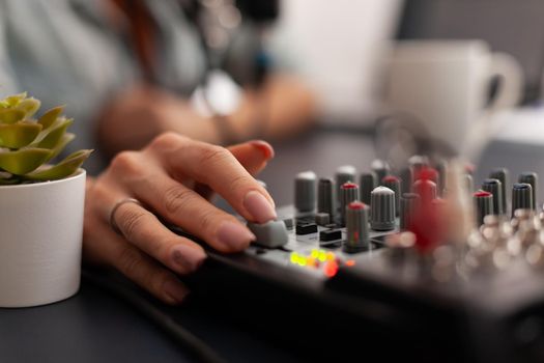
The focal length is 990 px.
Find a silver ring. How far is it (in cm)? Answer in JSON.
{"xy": [115, 210], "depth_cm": 48.4}
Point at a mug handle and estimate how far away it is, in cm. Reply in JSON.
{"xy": [496, 103], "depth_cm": 82.6}
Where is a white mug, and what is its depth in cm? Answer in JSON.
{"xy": [452, 89], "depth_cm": 81.6}
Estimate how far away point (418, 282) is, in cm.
34.9
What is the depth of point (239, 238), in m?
0.42
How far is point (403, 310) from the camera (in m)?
0.35
